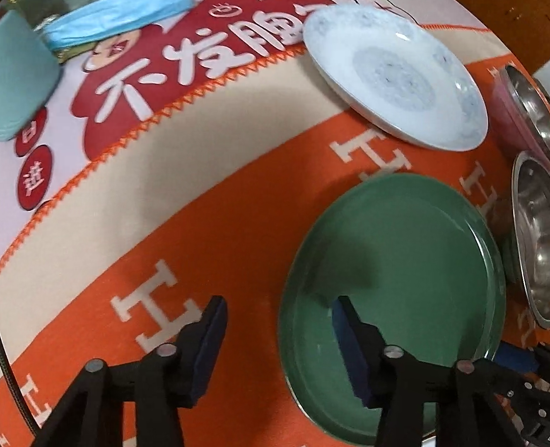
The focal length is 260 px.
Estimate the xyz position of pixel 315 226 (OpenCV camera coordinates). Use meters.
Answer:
(0.021, 0.001, 0.130)

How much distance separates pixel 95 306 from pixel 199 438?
0.356 feet

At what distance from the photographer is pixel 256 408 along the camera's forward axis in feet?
0.402

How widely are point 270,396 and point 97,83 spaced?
0.290 meters

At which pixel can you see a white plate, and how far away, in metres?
(394,78), 0.182 metres

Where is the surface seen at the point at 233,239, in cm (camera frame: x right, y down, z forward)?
(-2.4, 0.9, 14.5)

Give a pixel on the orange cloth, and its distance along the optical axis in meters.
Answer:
[236, 247], 0.145 meters

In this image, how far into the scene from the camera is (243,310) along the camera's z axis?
0.137 m

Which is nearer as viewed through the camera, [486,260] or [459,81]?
[486,260]

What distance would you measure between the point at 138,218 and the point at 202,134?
7.0 centimetres

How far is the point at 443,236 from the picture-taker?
0.148m

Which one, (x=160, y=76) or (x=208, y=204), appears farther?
(x=160, y=76)

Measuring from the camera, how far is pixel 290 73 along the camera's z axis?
17.9 centimetres

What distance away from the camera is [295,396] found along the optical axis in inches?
4.31

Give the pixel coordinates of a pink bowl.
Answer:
(515, 110)

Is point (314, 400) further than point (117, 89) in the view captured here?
No

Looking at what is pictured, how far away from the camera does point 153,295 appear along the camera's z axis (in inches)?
5.27

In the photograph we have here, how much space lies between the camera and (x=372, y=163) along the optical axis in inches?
6.48

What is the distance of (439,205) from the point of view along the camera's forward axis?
149mm

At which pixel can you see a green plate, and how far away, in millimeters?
(392,301), 139 millimeters

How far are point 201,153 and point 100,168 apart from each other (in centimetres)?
7.8
